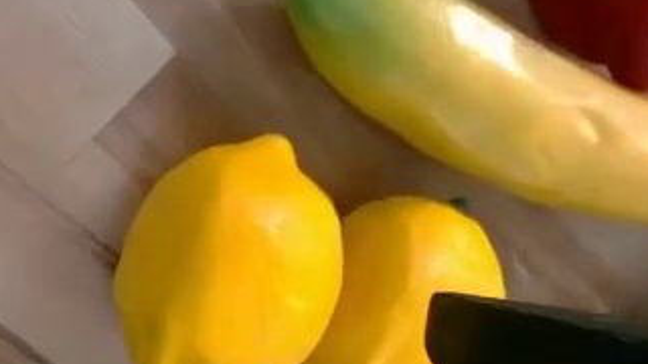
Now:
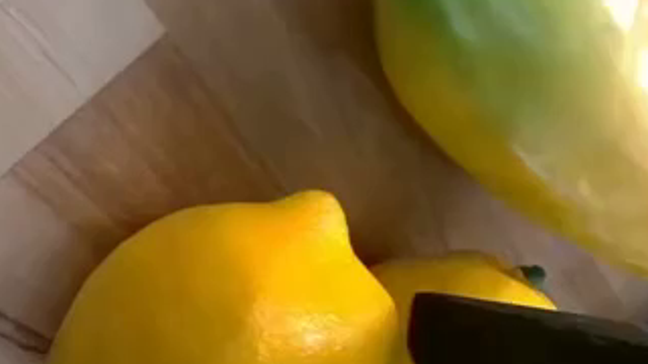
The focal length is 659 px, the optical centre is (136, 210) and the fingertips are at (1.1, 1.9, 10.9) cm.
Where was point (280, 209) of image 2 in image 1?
[247, 146]
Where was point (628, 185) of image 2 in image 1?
[469, 111]
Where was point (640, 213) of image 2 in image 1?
[490, 132]
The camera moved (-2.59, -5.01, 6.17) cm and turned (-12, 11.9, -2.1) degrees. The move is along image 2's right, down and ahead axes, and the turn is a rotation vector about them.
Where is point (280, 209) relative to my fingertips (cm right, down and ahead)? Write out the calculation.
Same point in image 1: (247, 146)
Lens distortion: small
With the camera's turn undone = (247, 146) rotated by (12, -11.9, 2.1) degrees = (115, 5)
Disparity in y = 5 - 209 = -204 px
Pixels from centre = 5 - 210 = -205 px
Depth = (focal length × move down - pixels from centre × move ahead) / disparity = (659 × (-5.01) - (-205) × 6.17) / (-204) = (-3301.59 - (-1264.85)) / (-204) = -2036.74 / (-204) = 10.0 cm
Right of the camera = (x - centre x) × depth / focal length = (280 - 136) × 10.0 / 659 = 2.2 cm
Down from the camera = (y - centre y) × depth / focal length = (209 - 210) × 10.0 / 659 = 0.0 cm
Offset = (right, down, depth) - fingertips = (2.2, 0.0, 10.0) - (1.1, 1.9, 10.9) = (1.1, -1.9, -0.9) cm
Between the fingers? no
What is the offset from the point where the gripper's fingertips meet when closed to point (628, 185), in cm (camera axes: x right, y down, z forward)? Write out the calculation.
Same point in image 1: (469, 111)
Lens distortion: small
With the camera's turn undone = (469, 111) rotated by (12, -11.9, 2.1) degrees = (329, -13)
Disparity in x = 329 - 628 = -299 px
Pixels from centre = 329 - 136 = 193 px
Depth = (focal length × move right - pixels from centre × move ahead) / disparity = (659 × (-2.59) - 193 × 6.17) / (-299) = (-1706.81 - 1190.81) / (-299) = -2897.62 / (-299) = 9.7 cm
Right of the camera = (x - centre x) × depth / focal length = (628 - 136) × 9.7 / 659 = 7.2 cm
Down from the camera = (y - centre y) × depth / focal length = (185 - 210) × 9.7 / 659 = -0.4 cm
Offset = (right, down, depth) - fingertips = (7.2, -0.4, 9.7) - (1.1, 1.9, 10.9) = (6.1, -2.3, -1.2) cm
Between the fingers? no
